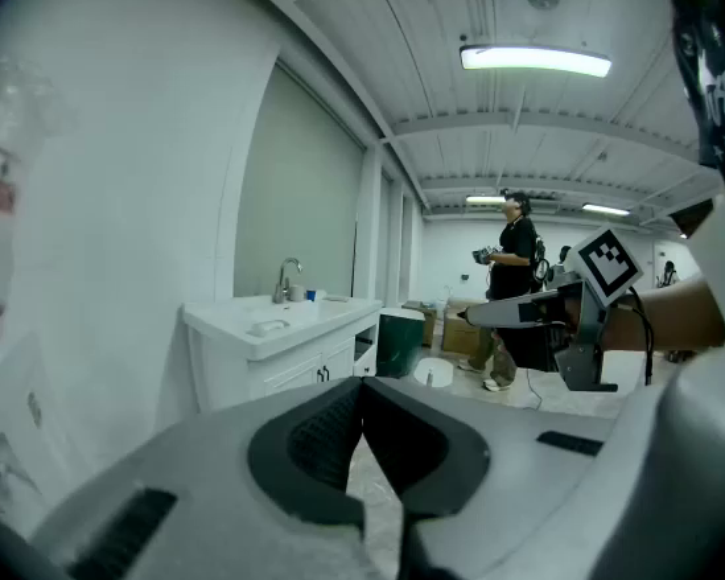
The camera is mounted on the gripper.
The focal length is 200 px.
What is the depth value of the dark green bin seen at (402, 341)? 5.7 ft
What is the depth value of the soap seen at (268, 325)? 2.0 ft
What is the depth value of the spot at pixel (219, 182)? 2.4 ft
